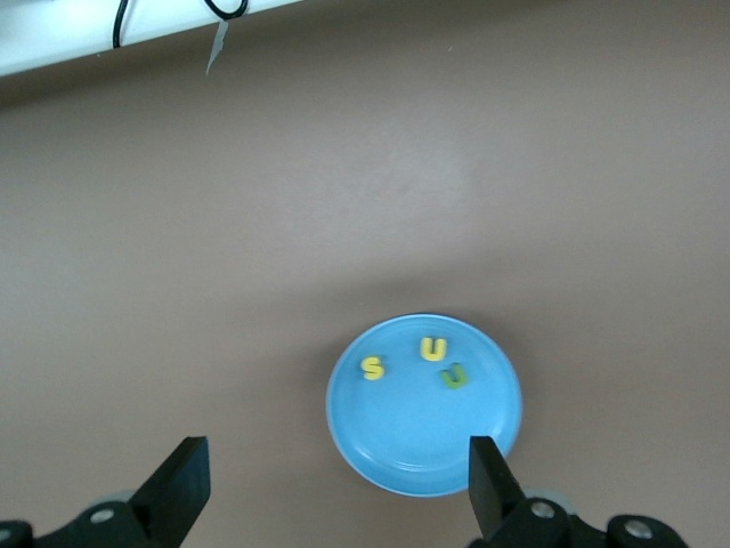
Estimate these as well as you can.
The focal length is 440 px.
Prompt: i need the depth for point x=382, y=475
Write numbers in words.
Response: four hundred seventy-one millimetres

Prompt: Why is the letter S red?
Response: It's yellow, not red.

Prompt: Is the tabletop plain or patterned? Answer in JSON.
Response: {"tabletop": "plain"}

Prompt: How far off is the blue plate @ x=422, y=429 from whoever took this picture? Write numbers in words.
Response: four hundred seventy-four millimetres

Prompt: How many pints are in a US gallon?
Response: 8 pints

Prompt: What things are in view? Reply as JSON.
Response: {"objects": ["plate", "letter S", "letter U", "letter U", "gripper fingers", "black cable", "table surface"]}

